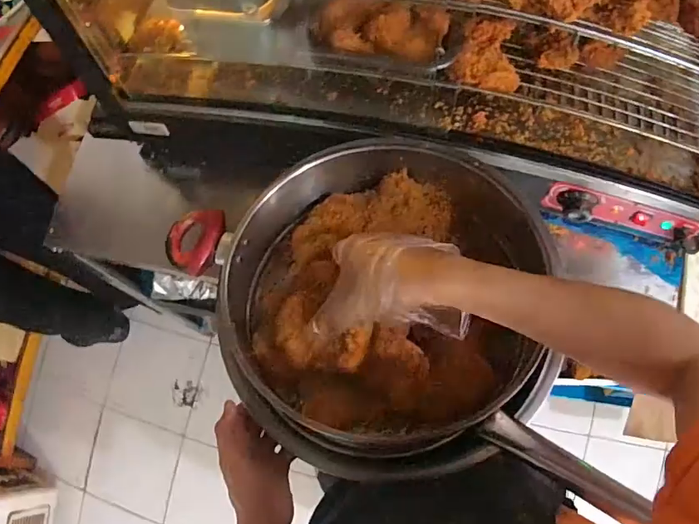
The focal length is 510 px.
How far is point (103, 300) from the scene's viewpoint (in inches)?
57.27

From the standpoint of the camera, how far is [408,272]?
0.418 m

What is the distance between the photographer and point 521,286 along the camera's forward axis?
0.394 m

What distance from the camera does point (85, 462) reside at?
146.3 cm

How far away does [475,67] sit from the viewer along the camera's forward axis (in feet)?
1.775

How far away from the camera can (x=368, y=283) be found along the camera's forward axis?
431 mm

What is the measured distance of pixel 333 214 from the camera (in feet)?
1.918

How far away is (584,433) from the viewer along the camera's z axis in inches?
56.06
